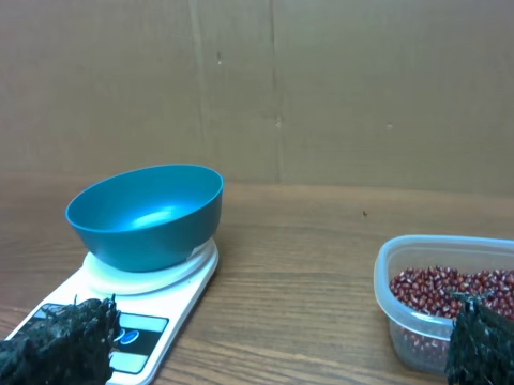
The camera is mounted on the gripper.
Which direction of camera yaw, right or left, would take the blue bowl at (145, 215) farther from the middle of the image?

Right.

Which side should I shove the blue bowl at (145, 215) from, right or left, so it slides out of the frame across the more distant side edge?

Left.

